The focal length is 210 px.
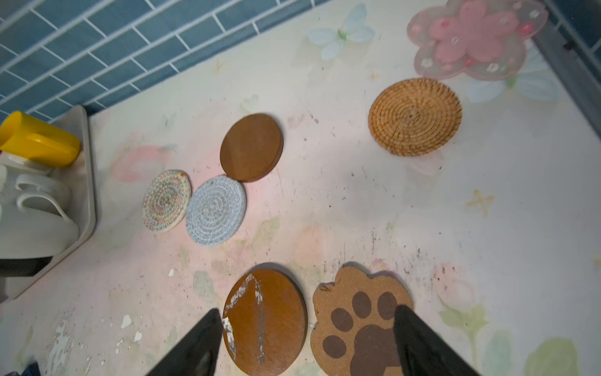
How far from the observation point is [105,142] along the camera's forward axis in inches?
19.02

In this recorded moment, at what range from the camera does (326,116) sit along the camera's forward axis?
0.320 meters

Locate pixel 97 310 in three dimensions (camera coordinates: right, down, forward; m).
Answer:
(-0.346, 0.177, 0.351)

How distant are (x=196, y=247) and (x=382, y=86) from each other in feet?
1.170

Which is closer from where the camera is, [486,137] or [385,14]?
[486,137]

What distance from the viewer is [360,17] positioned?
35.5cm

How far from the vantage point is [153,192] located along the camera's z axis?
0.389 metres

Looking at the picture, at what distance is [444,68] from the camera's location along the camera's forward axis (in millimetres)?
283

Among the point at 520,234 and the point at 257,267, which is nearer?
the point at 520,234

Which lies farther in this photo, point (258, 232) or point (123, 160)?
point (123, 160)

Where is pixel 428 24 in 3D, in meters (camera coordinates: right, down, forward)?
(0.179, -0.234, 0.310)

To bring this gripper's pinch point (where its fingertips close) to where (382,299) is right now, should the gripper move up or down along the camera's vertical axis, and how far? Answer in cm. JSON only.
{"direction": "down", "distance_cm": 5.3}

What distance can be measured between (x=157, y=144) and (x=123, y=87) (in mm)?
242

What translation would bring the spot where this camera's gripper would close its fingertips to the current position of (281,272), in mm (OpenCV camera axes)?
(-29, 40, 173)

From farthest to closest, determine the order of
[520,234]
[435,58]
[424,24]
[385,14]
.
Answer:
[385,14] > [424,24] > [435,58] > [520,234]

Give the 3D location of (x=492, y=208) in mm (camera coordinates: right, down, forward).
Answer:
(196, 12, 222)

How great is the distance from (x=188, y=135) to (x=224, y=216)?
191mm

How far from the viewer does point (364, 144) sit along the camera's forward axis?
0.288m

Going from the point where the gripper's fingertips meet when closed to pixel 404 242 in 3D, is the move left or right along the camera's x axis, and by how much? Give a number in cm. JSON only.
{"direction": "right", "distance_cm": 11.3}

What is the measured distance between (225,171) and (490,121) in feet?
1.172

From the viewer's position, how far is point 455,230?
0.227 meters

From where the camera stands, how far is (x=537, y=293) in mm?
193

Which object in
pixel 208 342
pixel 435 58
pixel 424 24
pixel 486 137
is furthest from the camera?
pixel 424 24

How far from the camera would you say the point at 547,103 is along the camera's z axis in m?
0.234

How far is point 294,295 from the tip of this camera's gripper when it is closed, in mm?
169

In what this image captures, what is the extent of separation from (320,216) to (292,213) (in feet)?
0.130

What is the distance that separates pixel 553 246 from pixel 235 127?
41.4 cm
